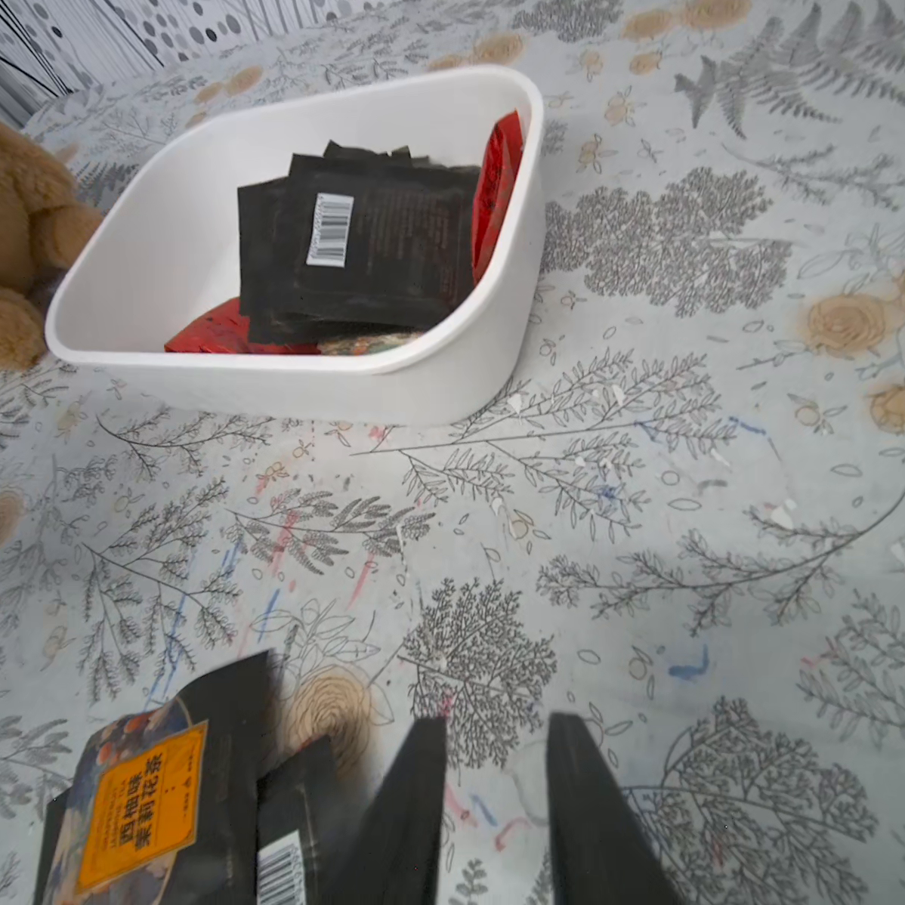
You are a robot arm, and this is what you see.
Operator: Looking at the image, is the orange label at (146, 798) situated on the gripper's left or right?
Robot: Left.
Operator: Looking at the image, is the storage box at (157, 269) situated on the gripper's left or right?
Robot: Left.
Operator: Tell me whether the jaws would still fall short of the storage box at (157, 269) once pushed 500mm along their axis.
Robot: No.
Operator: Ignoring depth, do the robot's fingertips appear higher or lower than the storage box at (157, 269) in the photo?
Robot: Lower.
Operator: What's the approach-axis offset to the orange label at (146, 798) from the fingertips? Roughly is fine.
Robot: 2in.
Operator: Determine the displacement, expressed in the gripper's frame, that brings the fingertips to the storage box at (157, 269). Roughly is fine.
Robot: Left by 8in; up by 2in; forward by 10in.
